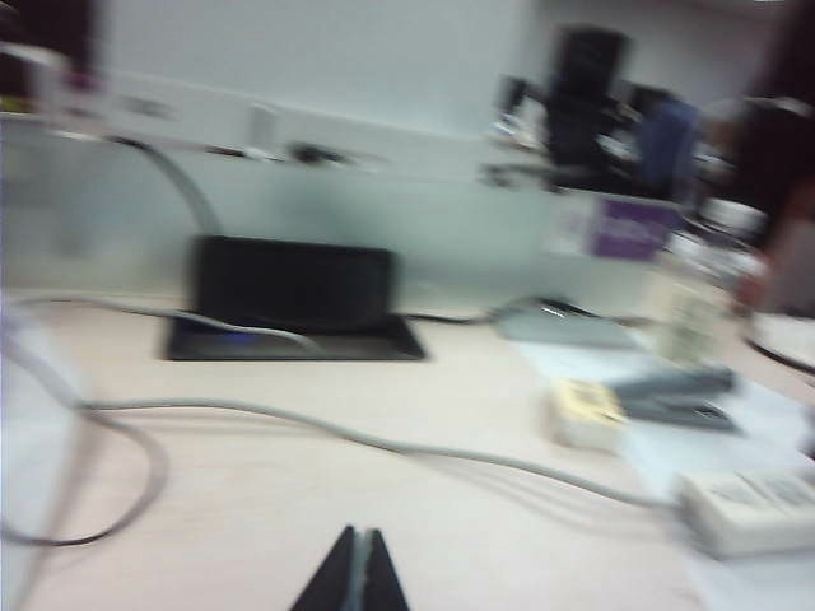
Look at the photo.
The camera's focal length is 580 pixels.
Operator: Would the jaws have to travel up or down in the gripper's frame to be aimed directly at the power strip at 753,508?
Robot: down
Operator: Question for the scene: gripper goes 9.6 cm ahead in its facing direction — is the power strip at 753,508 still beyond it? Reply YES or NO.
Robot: YES
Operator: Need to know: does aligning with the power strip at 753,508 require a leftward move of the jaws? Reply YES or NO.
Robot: NO
